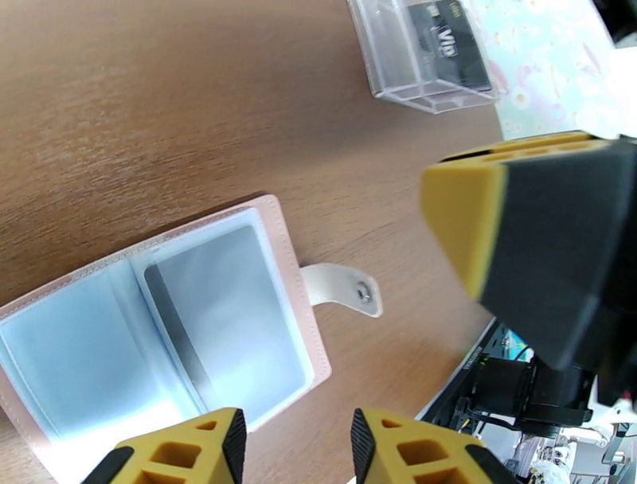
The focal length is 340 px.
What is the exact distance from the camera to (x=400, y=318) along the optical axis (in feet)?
0.73

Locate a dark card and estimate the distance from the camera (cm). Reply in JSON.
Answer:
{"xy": [446, 39], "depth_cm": 21.5}

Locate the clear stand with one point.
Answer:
(389,47)

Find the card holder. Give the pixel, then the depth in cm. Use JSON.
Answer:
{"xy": [71, 349], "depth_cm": 10.0}

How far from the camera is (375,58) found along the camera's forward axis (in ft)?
0.70

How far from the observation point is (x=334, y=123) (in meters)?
0.19

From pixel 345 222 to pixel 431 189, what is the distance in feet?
0.35

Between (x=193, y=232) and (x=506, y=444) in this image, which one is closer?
(x=193, y=232)

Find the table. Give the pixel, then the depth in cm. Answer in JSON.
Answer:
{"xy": [119, 95], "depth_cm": 11.6}

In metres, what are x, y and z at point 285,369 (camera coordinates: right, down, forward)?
(-0.009, 0.058, 0.160)

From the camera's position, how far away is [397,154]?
0.736 feet

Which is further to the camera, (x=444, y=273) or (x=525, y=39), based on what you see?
(x=525, y=39)

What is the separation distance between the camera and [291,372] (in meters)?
0.16

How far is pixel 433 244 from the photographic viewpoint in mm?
249

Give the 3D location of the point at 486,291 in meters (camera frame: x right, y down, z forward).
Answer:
(0.043, 0.009, 0.070)

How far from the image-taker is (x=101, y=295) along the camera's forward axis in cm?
10.9

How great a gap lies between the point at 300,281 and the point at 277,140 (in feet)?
0.24

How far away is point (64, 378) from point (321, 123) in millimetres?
182

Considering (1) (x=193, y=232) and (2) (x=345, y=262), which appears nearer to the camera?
(1) (x=193, y=232)

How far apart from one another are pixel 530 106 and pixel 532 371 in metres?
0.40

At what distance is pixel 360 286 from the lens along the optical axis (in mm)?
147
